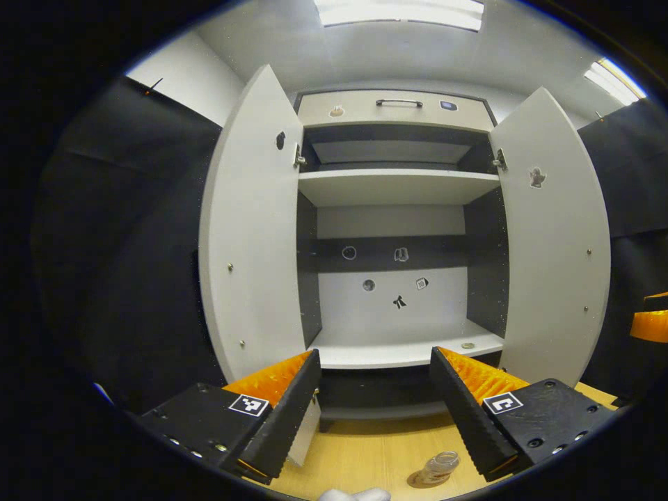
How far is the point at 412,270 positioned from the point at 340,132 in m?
0.46

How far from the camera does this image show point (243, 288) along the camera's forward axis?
9.27 inches

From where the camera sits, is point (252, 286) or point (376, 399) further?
point (376, 399)

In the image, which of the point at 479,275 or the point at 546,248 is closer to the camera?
the point at 546,248

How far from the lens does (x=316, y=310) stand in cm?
60.2

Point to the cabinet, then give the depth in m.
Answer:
(395, 109), 0.396 m

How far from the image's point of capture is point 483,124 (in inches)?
14.33

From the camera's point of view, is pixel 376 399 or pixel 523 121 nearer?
pixel 523 121

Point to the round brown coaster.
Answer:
[421,480]

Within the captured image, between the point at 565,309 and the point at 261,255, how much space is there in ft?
1.48

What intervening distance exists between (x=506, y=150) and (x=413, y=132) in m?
0.22

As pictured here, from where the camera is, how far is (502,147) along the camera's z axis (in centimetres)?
33.0

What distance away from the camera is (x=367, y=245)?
24.96 inches

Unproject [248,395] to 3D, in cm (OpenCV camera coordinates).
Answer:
(-4.9, 8.0, 8.5)

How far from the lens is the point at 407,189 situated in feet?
1.58

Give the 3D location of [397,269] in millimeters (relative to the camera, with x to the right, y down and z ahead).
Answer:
(180, 62, 623)

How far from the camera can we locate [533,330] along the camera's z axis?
260mm

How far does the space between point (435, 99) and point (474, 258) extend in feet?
1.66

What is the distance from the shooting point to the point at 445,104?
1.241ft
